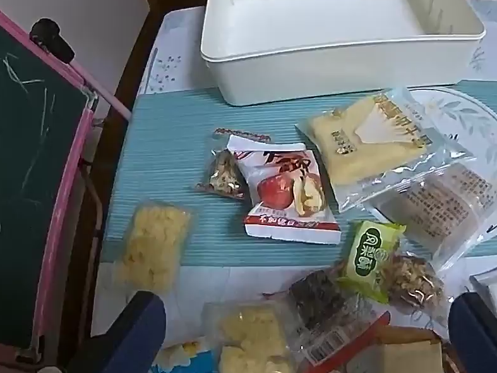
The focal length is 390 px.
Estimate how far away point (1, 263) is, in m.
0.435
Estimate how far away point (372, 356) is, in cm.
30.5
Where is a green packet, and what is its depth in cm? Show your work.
Location: (376, 241)
Endpoints: (362, 294), (379, 222)
Size in pixels = sqrt((379 - 362)^2 + (294 - 222)^2) = 74 px
Real size ≈ 6.5 cm
Depth = focal length * real size / size in pixels = 390 * 6.5 / 74 = 34.3 cm
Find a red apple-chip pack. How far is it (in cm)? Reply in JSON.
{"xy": [281, 176], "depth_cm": 32.6}
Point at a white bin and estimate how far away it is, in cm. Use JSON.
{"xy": [355, 16], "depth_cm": 51.4}
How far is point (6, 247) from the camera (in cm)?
44.9
